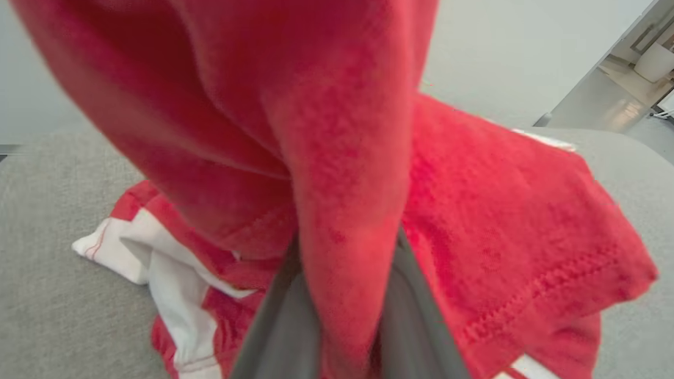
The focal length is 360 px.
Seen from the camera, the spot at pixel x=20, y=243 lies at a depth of 18cm.
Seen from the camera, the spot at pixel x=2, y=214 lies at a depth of 19cm.
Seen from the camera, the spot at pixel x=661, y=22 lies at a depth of 347cm.
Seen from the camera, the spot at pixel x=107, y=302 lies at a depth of 16cm.
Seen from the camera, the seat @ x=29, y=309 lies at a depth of 16cm.
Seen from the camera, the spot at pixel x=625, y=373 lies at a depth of 24cm.
